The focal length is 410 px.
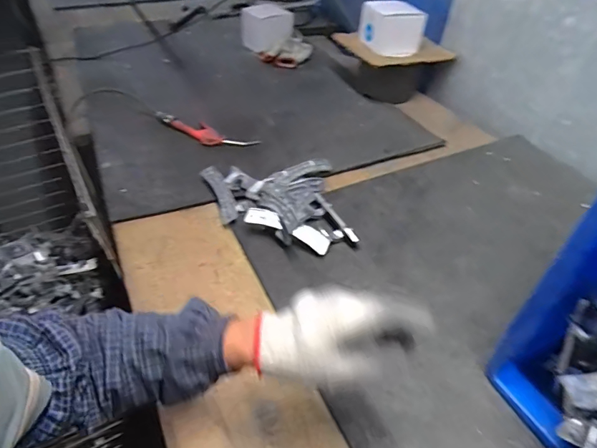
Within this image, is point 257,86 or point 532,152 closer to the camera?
point 532,152

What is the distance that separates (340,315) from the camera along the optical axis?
0.395 meters

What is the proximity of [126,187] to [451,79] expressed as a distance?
0.917m

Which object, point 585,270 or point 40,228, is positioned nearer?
point 585,270

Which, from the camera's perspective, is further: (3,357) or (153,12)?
(153,12)

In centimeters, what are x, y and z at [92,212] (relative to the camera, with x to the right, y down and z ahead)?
(-32.2, -1.7, 64.5)

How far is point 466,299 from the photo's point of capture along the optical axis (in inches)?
26.75

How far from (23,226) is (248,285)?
1.217 meters

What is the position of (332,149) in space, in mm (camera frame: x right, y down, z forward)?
(80, -175, 973)

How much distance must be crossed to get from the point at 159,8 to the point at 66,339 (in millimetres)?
2176

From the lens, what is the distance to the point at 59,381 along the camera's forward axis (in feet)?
1.204

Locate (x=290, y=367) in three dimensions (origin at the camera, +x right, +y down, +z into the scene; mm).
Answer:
(-8, 134, 385)

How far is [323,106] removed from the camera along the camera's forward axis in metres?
1.270

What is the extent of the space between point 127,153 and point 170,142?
103mm

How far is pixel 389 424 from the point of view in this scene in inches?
20.76

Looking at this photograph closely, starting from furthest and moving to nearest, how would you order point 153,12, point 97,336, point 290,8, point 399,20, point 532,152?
point 153,12, point 290,8, point 399,20, point 532,152, point 97,336

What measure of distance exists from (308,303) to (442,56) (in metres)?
0.993

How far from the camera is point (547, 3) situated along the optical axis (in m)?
0.919

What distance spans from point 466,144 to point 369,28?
0.424 m

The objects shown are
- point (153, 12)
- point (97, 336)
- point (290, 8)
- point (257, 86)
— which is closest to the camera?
point (97, 336)

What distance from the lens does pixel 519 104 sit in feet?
3.424

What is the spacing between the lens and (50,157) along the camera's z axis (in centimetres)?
136.4

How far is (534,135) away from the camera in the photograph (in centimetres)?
105.2
